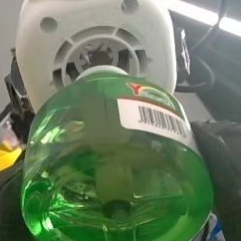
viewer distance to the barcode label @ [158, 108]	94 mm
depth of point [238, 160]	79 mm
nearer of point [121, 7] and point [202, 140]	point [202, 140]
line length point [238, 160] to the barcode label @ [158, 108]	23 mm
